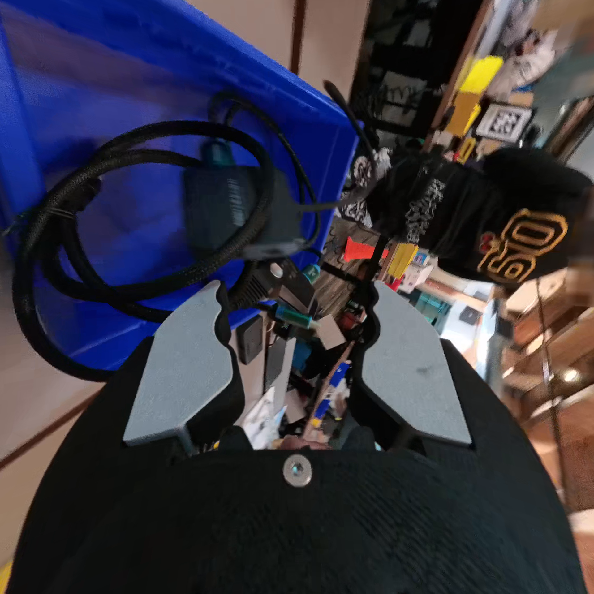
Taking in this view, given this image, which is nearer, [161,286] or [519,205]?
[161,286]

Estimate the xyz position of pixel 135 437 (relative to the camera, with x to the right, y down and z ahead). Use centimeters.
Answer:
(-3.8, 3.3, 5.9)

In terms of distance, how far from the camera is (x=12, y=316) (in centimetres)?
18.7

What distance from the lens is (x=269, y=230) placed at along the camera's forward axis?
138 millimetres

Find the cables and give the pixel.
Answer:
[64, 225]

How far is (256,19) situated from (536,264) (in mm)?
1241

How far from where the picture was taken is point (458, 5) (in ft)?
3.324

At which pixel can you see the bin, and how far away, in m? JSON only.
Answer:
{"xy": [128, 64], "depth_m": 0.172}

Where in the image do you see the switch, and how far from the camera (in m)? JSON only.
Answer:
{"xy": [218, 206], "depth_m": 0.139}

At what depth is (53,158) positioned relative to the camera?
16.4 centimetres

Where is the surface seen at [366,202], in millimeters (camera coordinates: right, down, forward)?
(369, -501, 1318)

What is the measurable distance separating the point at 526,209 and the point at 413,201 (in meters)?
0.401

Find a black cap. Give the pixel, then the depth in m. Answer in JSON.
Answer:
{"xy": [498, 225], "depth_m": 1.004}

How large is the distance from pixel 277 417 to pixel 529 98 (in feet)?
9.757

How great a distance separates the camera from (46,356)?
12.5 cm

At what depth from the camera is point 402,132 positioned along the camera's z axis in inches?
59.26

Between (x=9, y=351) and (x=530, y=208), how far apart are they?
54.08 inches

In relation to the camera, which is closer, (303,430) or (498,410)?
(498,410)

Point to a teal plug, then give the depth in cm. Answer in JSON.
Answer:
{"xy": [294, 320], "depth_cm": 21.6}

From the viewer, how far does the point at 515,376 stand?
425.0 cm

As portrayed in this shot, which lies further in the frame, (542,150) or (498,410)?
(542,150)

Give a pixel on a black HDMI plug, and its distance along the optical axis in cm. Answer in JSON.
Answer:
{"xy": [289, 283], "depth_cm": 20.0}

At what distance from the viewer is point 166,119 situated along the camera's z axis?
207mm
